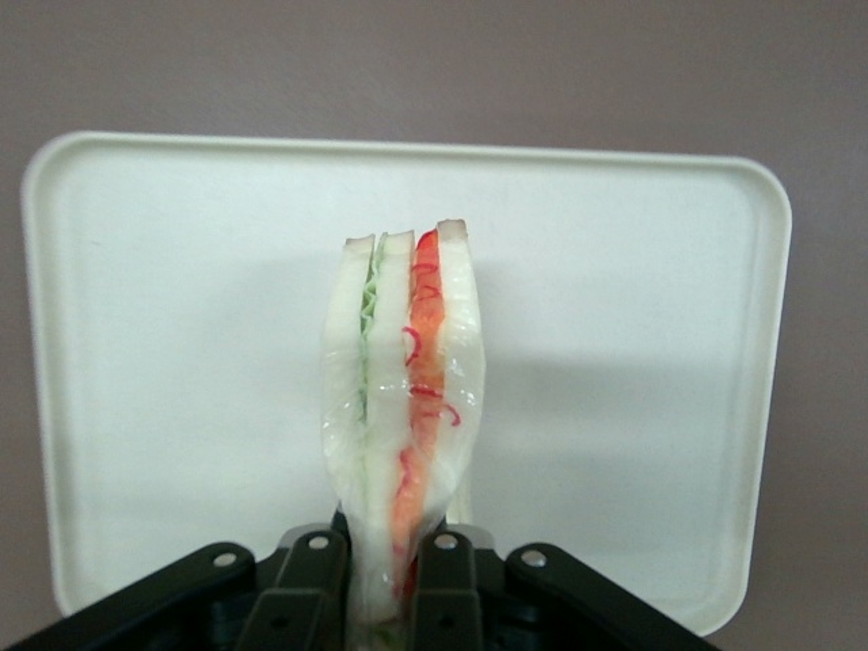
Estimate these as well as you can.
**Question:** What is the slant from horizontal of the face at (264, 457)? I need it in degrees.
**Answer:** 0 deg

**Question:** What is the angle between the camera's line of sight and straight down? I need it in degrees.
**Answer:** 7 deg

